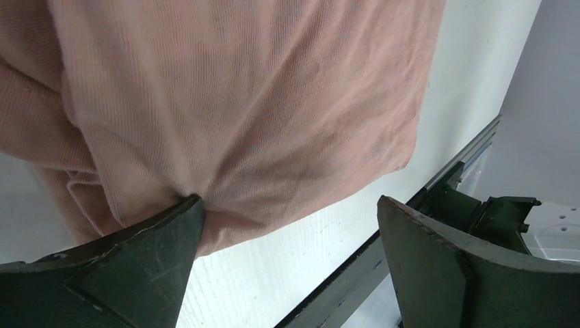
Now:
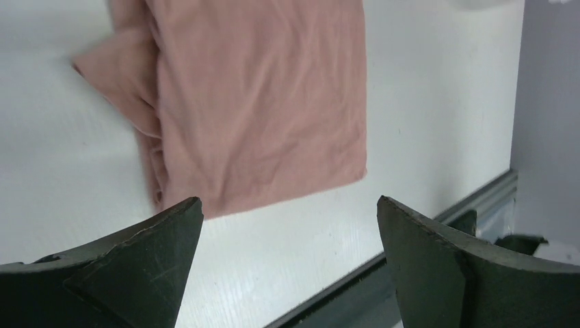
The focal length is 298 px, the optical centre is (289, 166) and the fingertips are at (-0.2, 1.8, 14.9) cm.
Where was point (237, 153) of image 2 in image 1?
[233, 162]
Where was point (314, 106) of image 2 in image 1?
[372, 76]
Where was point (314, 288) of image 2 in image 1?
[315, 281]
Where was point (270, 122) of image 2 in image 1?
[301, 107]
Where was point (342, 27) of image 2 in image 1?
out of view
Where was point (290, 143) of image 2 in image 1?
[325, 136]
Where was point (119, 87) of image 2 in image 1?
out of view
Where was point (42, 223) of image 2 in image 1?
out of view
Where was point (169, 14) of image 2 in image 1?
out of view
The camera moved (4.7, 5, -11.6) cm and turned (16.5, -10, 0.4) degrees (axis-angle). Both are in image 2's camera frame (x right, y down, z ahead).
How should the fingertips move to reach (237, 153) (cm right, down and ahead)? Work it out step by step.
In image 1: (233, 162)
Lens distortion: small
Corrected for the turn = (233, 162) rotated by (-16.5, 10, -0.4) degrees = (285, 250)
Shift in y = 250 - 153 = 97 px
Pixels from centre = 250 - 166 = 84 px
Depth = (focal length * move down - pixels from centre * move ahead) / shift = (298 * 5 - 84 * (-11.6)) / 97 = (1490 - (-974.4)) / 97 = 2464.4 / 97 = 25.4 cm
Right of the camera = (x - centre x) * depth / focal length = (237 - 289) * 25.4 / 298 = -4.4 cm
Down from the camera = (y - centre y) * depth / focal length = (153 - 166) * 25.4 / 298 = -1.1 cm
Offset = (right, down, depth) - fingertips = (-4.4, -1.1, 25.4) - (-0.2, 1.8, 14.9) = (-4.2, -2.9, 10.5) cm
Is that point where the fingertips would close? no
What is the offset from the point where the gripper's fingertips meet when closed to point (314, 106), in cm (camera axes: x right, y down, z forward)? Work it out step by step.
In image 1: (372, 76)
Lens distortion: small
Corrected for the turn = (372, 76) rotated by (-16.5, 10, -0.4) degrees = (426, 161)
Shift in x = 426 - 314 = 112 px
Pixels from centre = 426 - 289 = 137 px
Depth = (focal length * move right - pixels from centre * move ahead) / shift = (298 * 4.7 - 137 * (-11.6)) / 112 = (1400.6 - (-1589.2)) / 112 = 2989.8 / 112 = 26.7 cm
Right of the camera = (x - centre x) * depth / focal length = (314 - 289) * 26.7 / 298 = 2.2 cm
Down from the camera = (y - centre y) * depth / focal length = (106 - 166) * 26.7 / 298 = -5.4 cm
Offset = (right, down, depth) - fingertips = (2.2, -5.4, 26.7) - (-0.2, 1.8, 14.9) = (2.4, -7.2, 11.8) cm
Is that point where the fingertips would close? no
